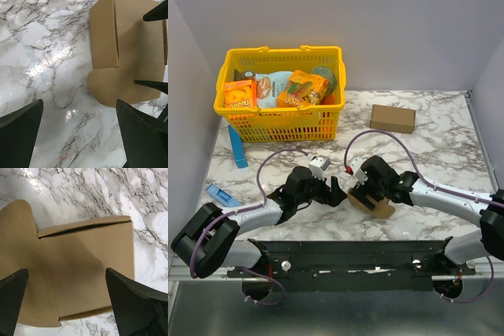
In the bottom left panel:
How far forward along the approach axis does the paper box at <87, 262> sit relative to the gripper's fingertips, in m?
0.010 m.
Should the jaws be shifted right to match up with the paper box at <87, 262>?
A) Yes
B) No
A) Yes
